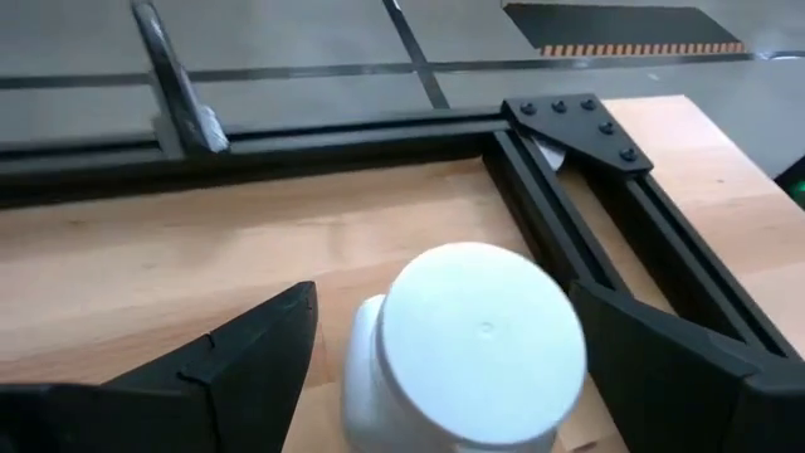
The white bottle at pixel [466, 346] — depth?
A. 104 mm
B. 72 mm

B.

